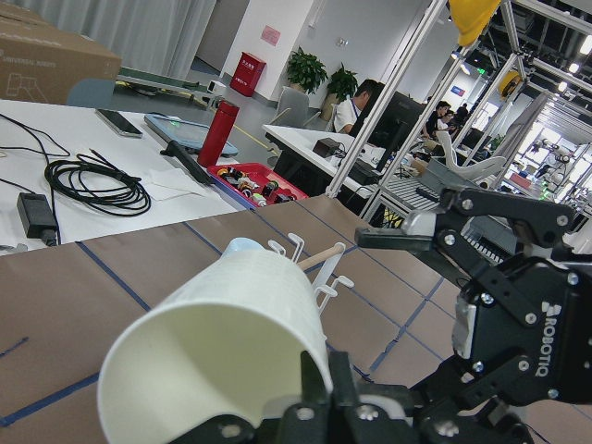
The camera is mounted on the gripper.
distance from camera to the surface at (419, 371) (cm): 84
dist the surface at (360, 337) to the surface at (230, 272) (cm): 73
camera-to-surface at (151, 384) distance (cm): 16
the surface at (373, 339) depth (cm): 87
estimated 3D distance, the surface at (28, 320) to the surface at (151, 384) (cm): 47
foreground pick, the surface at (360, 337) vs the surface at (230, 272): surface at (230, 272)
